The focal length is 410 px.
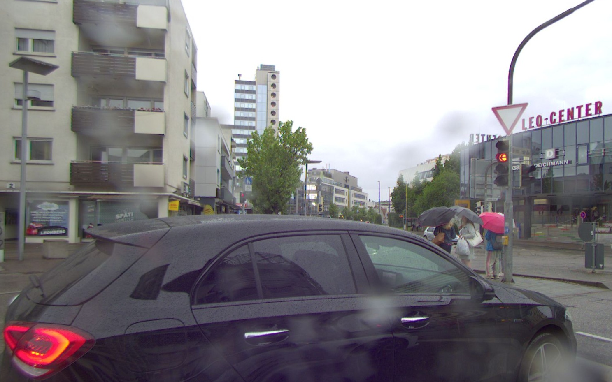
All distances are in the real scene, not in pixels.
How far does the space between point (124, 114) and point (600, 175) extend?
1625 inches

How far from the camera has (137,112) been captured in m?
21.9

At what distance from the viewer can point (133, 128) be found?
21843 mm

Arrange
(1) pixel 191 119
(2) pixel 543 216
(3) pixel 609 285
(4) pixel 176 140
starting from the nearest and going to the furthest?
(3) pixel 609 285 → (4) pixel 176 140 → (1) pixel 191 119 → (2) pixel 543 216

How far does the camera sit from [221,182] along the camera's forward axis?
40.5m

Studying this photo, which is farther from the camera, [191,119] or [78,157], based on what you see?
[191,119]

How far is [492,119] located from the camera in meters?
10.1

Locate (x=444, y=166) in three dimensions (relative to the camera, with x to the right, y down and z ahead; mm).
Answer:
(25635, -4297, 75157)

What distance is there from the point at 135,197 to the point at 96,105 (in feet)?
16.5

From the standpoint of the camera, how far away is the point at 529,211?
51.0 meters

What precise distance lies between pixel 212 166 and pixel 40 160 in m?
12.6

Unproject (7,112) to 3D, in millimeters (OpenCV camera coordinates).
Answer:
(-15518, -3926, 21448)

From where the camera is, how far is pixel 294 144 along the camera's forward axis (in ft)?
102

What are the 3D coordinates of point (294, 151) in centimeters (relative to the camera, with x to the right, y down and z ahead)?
(-94, -298, 3206)

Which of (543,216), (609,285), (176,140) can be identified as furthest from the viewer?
(543,216)

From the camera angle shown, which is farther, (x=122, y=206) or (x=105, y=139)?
(x=105, y=139)

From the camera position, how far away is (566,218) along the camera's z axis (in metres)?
46.3

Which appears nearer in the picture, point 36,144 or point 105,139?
point 105,139

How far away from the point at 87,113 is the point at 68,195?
14.1 ft

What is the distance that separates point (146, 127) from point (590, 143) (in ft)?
132

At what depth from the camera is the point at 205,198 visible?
106 feet

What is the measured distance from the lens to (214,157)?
107 ft

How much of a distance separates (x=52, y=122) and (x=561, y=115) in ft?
75.2
